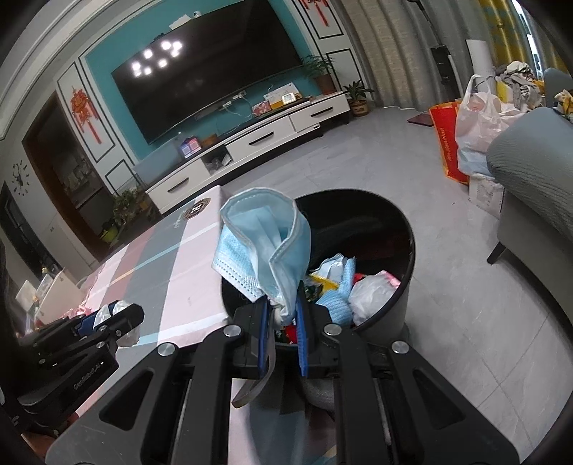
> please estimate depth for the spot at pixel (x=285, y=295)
approximately 0.101 m
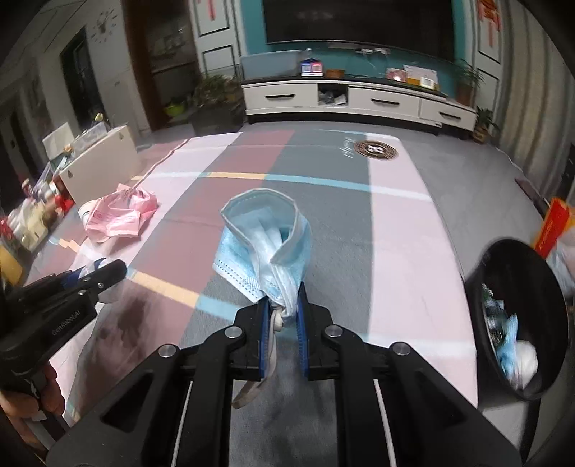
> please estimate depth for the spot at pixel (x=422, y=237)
approximately 0.221 m
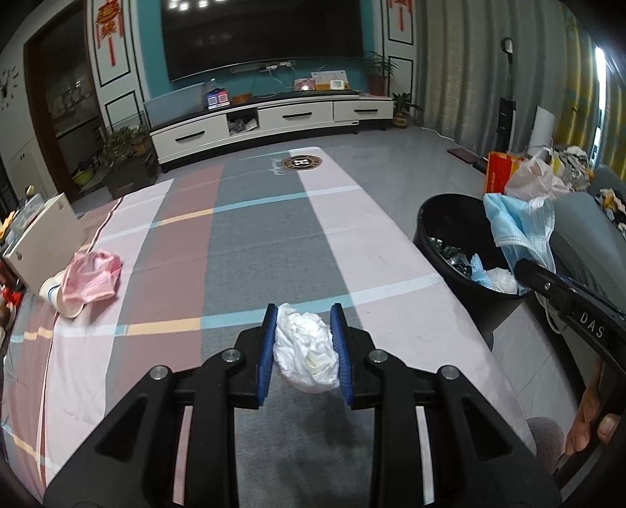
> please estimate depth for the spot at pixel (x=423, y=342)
approximately 0.193 m
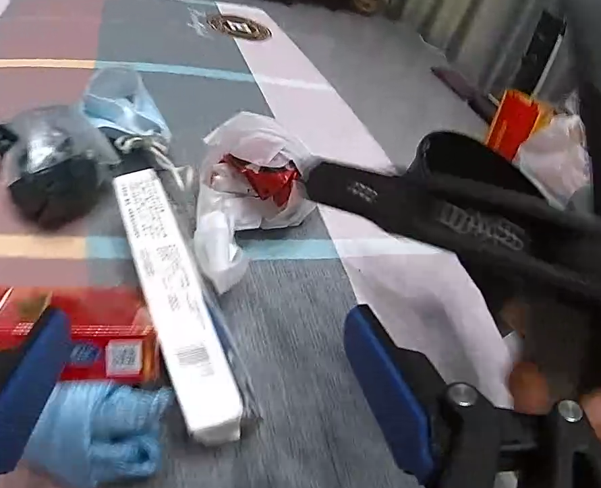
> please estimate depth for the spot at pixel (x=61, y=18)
approximately 0.355 m
